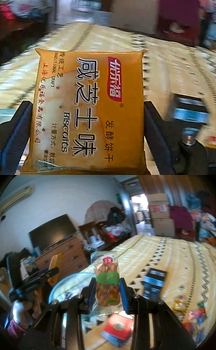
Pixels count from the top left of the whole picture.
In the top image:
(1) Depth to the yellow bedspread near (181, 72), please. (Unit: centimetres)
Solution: 94.6
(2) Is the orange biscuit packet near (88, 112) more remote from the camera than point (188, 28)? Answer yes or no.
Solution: no
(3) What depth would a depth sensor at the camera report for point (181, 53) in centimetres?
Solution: 116.4
